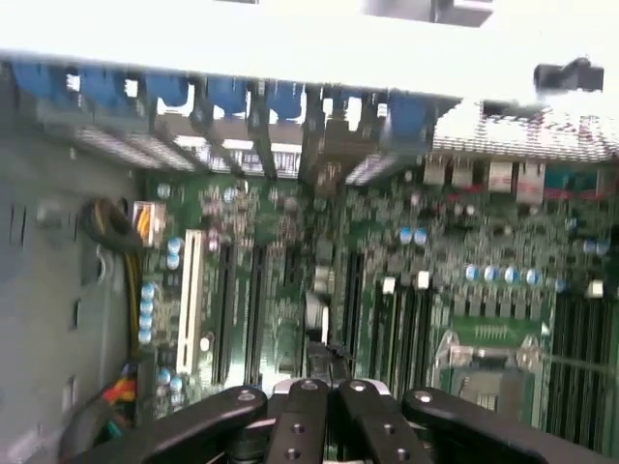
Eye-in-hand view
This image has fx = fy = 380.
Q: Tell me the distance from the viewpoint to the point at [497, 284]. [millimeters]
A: 252 mm
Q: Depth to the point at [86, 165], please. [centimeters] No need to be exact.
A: 18 cm
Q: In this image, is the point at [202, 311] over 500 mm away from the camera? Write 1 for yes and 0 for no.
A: 0
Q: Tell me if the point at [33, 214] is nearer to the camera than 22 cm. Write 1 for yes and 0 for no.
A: 1
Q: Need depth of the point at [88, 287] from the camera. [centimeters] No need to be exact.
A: 19 cm
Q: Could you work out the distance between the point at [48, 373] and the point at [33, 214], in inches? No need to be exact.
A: 3 in
